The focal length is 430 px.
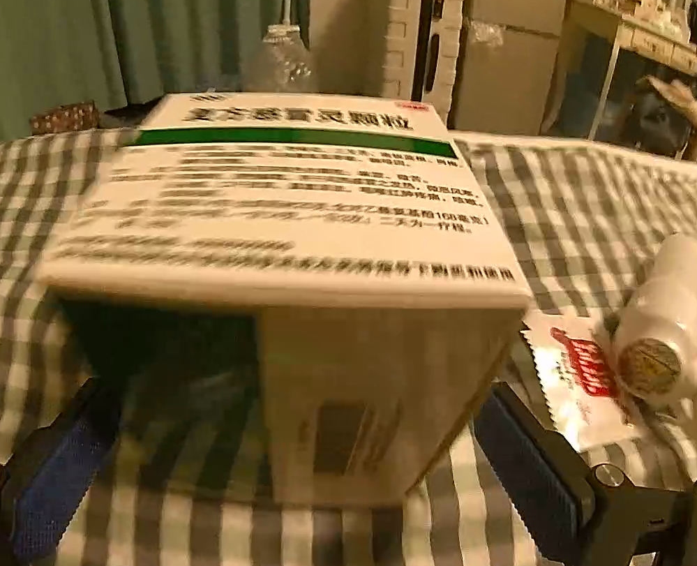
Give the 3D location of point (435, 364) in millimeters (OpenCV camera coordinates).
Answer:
(15, 13, 69)

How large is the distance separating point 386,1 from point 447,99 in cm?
41.8

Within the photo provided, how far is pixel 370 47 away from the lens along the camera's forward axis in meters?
1.417

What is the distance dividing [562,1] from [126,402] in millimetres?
1758

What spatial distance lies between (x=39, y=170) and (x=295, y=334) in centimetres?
22.7

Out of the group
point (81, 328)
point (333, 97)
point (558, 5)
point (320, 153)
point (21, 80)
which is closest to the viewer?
point (81, 328)

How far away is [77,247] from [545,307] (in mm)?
184

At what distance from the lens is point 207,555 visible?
106 mm

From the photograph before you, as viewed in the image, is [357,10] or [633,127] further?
[357,10]

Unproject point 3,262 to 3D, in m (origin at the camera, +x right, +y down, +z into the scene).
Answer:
(-0.167, -0.008, 0.160)

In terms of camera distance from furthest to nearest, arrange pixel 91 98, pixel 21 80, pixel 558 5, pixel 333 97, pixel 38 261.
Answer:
1. pixel 91 98
2. pixel 558 5
3. pixel 21 80
4. pixel 38 261
5. pixel 333 97

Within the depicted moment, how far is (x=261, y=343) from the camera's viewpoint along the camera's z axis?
0.063m

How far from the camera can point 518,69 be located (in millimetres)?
1361

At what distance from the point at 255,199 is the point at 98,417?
0.063m

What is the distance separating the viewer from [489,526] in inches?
4.72

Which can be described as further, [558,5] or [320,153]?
[558,5]

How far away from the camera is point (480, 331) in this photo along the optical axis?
0.209 ft

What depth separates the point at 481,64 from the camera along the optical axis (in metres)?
1.335

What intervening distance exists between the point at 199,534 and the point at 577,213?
0.784ft

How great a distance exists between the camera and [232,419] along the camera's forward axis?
7.9 centimetres

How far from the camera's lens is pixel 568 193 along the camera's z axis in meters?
0.229

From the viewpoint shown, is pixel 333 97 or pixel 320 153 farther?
pixel 333 97

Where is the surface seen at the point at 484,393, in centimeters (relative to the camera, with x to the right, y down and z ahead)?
(2.6, 2.1, 7.7)
